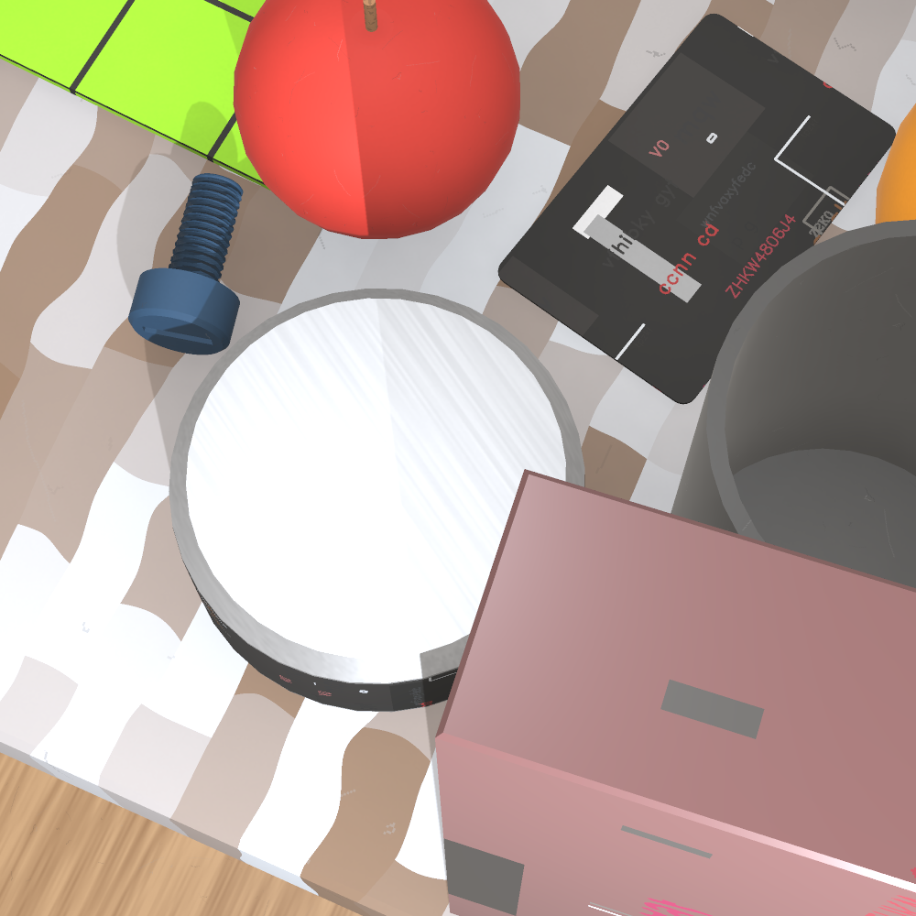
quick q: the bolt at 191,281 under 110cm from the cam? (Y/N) Y
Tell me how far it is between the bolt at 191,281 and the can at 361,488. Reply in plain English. About 6.5cm apart.
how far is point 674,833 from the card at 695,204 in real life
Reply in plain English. I'd say 24.0cm.
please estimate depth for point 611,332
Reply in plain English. The depth is 47.1cm.
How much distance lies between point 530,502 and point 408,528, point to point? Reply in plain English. ~15.4cm
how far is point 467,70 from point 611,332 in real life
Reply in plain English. 7.2cm or so.
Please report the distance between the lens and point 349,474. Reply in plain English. It's roughly 42.4cm from the lens.
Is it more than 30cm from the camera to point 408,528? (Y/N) Y
